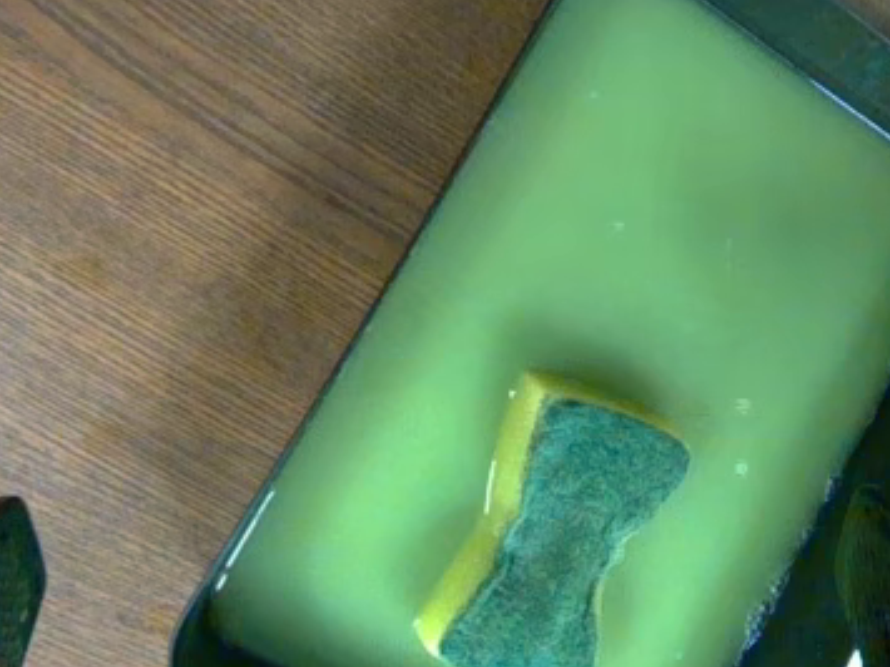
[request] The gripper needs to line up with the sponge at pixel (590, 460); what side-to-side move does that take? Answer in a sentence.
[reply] I need to move sideways to line up with the sponge at pixel (590, 460), and the move is 1.7 inches to the right.
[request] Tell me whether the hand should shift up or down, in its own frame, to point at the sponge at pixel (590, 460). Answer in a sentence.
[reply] For pointing at the sponge at pixel (590, 460), the required vertical shift in the tool frame is down.
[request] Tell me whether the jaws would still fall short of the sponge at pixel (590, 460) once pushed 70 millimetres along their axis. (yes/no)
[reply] Yes
